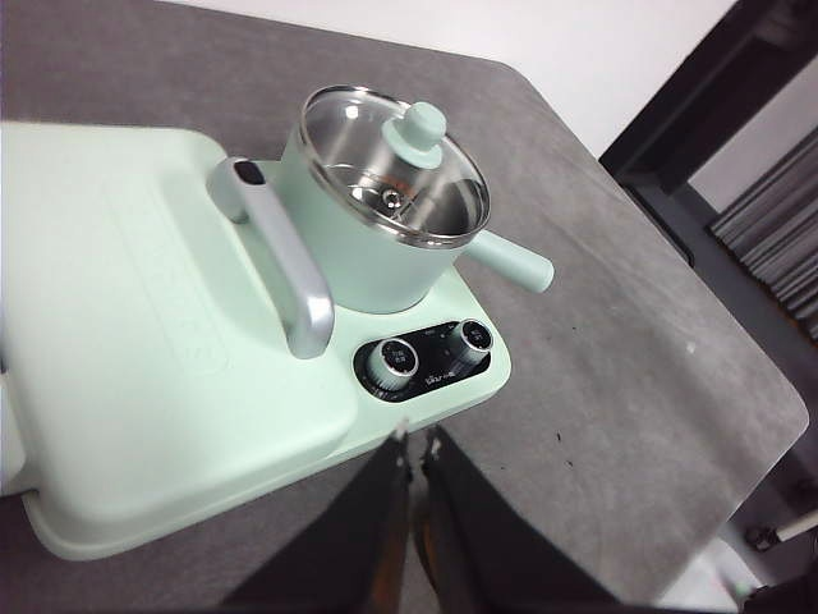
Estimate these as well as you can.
> What is the Euclidean distance from the gripper fingertips to the lid knob near (413, 134)?
(A) 31.8 cm (B) 107.6 cm (C) 58.5 cm (D) 197.9 cm
(A) 31.8 cm
> From the wrist camera, does the chrome handle near (239, 191) show up left or right of the gripper?
(A) right (B) left
(B) left
> Question for the scene: gripper goes 14 cm ahead in its facing direction — is the chrome handle near (239, 191) still beyond it?
(A) No (B) Yes
(B) Yes
